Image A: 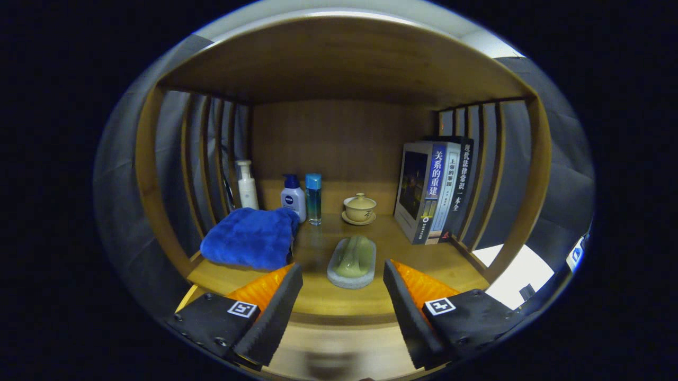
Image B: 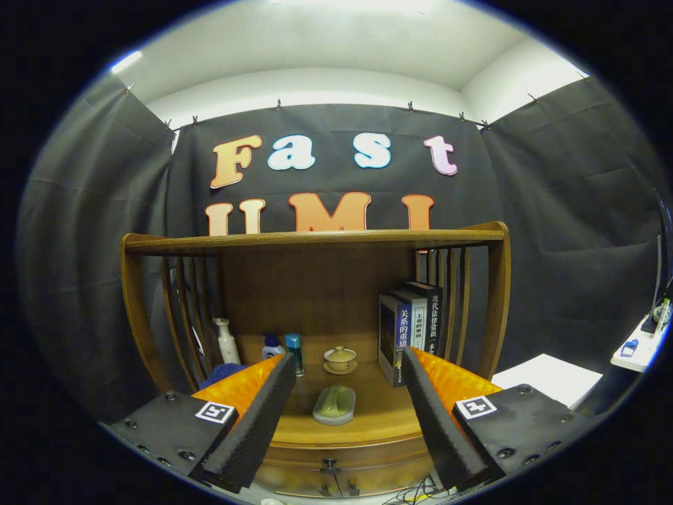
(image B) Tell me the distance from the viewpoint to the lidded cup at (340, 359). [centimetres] 51.2
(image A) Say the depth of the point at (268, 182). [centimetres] 48.0
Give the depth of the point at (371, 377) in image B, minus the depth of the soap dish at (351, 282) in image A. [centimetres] 27.3
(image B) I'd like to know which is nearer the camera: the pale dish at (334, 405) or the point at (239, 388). point at (239, 388)
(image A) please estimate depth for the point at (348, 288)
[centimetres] 23.2
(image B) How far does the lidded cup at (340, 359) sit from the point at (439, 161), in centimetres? 124.4
